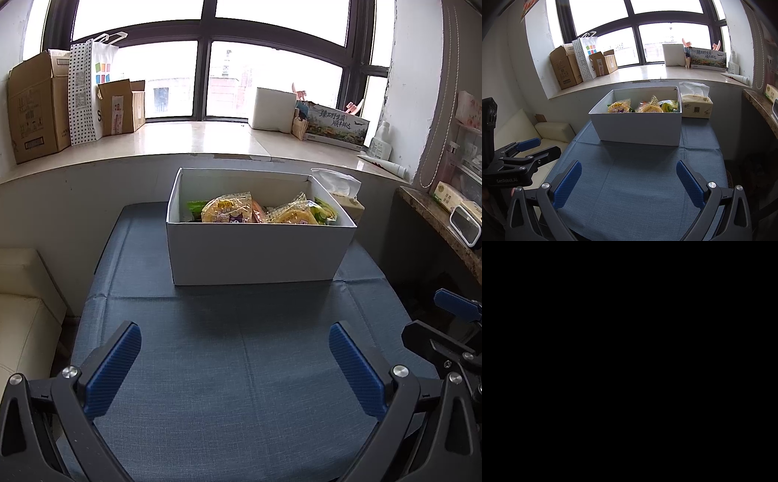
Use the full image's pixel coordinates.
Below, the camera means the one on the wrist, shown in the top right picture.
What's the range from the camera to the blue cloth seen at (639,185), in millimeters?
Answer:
About 261 mm from the camera.
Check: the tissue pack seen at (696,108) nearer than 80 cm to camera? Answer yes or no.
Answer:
yes
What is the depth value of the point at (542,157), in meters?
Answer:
Looks like 0.107 m.
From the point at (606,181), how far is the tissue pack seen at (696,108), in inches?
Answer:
About 16.1 in, straight-line.
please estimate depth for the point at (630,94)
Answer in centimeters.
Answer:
Close to 49.0 cm.
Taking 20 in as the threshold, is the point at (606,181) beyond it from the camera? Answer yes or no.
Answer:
no
